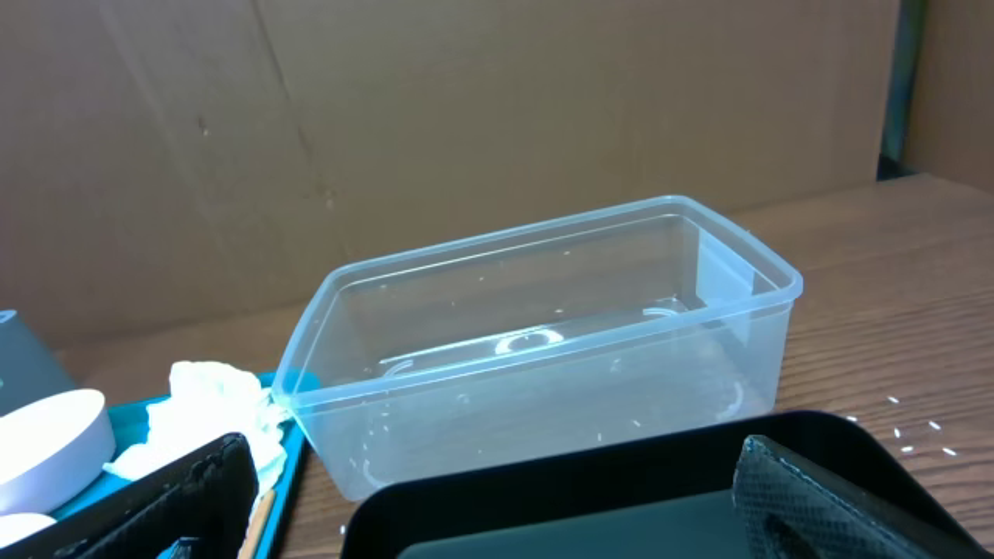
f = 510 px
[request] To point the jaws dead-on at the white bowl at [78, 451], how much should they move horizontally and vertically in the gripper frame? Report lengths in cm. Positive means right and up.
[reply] -30.4, -19.6
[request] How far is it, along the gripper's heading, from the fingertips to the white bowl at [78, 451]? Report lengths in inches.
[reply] 8.1
